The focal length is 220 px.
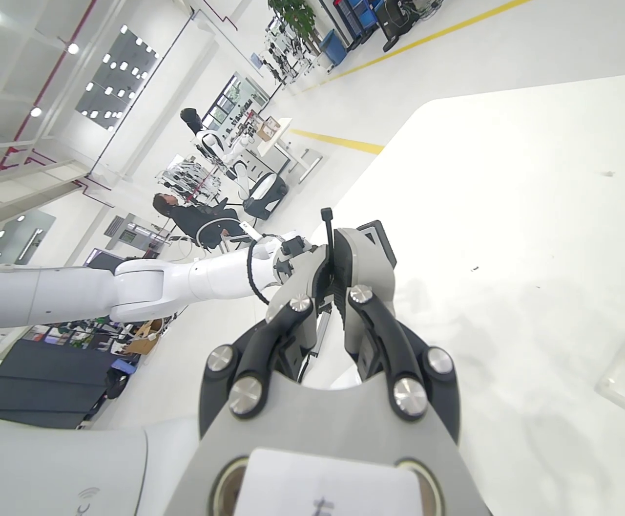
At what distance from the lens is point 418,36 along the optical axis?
2612 millimetres

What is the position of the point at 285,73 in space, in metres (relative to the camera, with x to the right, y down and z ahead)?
(-1.084, -3.994, 5.175)

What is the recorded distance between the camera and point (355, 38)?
4.13m

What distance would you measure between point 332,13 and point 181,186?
184.30 inches

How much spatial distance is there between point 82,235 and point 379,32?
289.16 inches

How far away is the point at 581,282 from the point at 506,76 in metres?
1.81

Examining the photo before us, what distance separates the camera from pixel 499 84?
1.43 meters

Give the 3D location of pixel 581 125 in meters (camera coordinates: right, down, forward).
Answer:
(0.400, -0.185, 0.347)

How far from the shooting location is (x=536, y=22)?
1.47 metres

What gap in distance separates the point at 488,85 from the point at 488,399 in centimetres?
195.9

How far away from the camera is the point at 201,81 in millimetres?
5024

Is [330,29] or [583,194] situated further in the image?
[330,29]

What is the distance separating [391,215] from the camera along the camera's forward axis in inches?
21.34

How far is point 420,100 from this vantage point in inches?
76.86

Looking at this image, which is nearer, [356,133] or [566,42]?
[566,42]

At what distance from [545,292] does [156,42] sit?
7340 mm

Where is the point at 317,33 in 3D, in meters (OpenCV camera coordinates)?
(-0.276, -4.151, 4.351)

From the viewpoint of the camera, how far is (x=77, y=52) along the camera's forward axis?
13.620 feet

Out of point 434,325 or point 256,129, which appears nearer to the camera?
point 434,325

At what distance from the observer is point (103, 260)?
375.9 centimetres

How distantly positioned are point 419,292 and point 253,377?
382 mm

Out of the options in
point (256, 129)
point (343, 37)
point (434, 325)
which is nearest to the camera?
point (434, 325)

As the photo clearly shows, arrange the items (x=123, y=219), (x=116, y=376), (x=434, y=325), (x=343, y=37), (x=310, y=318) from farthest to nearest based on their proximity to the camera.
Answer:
(x=123, y=219)
(x=343, y=37)
(x=116, y=376)
(x=434, y=325)
(x=310, y=318)
